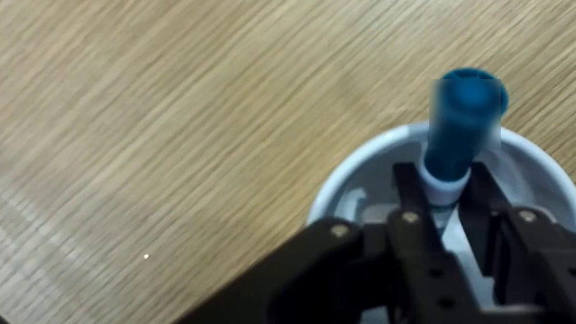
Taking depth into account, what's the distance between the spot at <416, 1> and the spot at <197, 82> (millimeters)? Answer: 111 millimeters
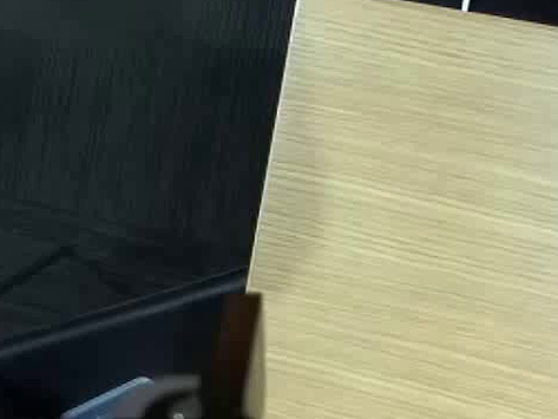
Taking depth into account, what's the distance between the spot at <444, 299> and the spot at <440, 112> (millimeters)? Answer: 127 millimeters
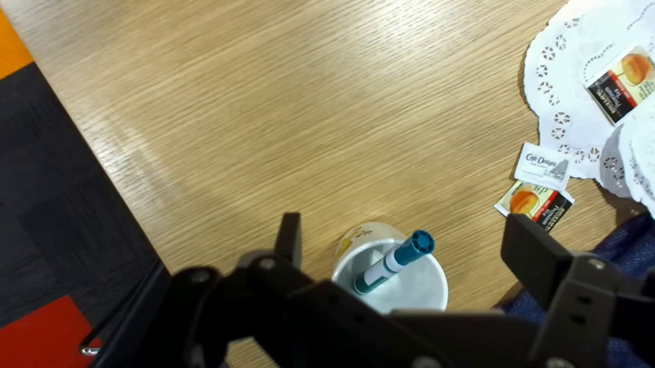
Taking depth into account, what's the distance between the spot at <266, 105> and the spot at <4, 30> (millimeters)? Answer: 1028 millimeters
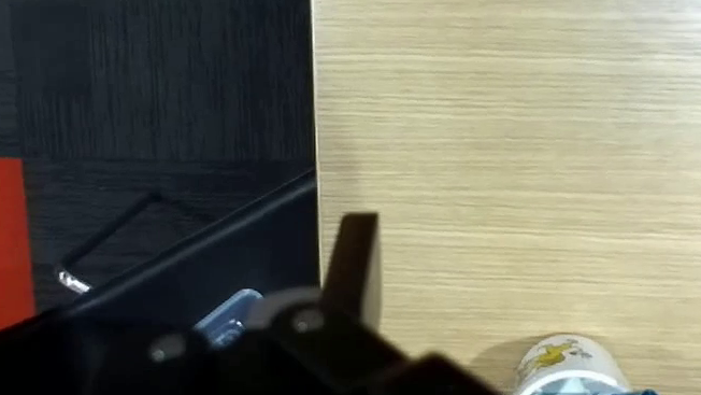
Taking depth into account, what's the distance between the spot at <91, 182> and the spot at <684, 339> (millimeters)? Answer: 1116 millimeters
